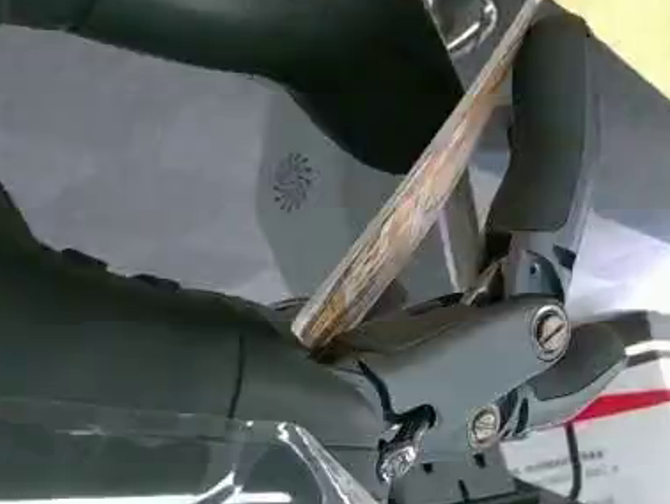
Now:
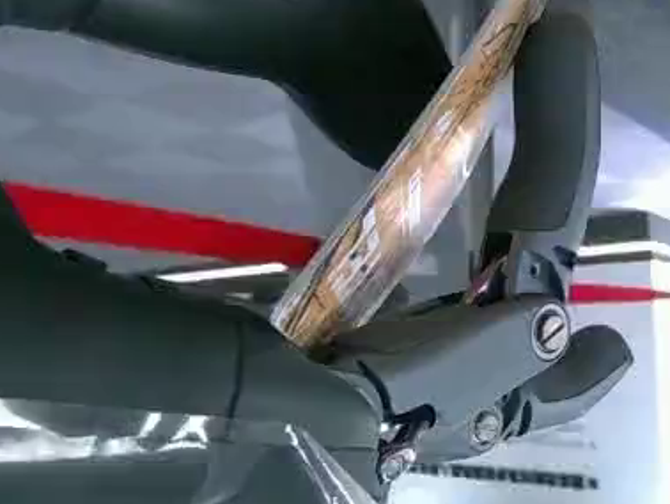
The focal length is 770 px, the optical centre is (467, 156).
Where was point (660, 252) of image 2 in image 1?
[666, 350]
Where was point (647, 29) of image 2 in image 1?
[614, 129]
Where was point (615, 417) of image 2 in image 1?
out of view
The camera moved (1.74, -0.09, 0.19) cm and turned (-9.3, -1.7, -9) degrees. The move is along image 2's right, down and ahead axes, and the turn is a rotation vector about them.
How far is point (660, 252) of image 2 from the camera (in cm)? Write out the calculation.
In image 1: (666, 350)
Lens distortion: small
Corrected for the turn = (666, 350) rotated by (9.3, 1.7, 9) degrees = (662, 252)
Disparity in x = 662 - 660 = 2 px, too small to triangulate
Depth ≈ 549.4 cm
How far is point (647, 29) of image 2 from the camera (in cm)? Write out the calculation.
In image 1: (614, 129)
Lens distortion: small
Corrected for the turn = (614, 129) rotated by (9.3, 1.7, 9) degrees = (653, 28)
Disparity in x = 653 - 647 = 6 px, too small to triangulate
Depth ≈ 246.5 cm
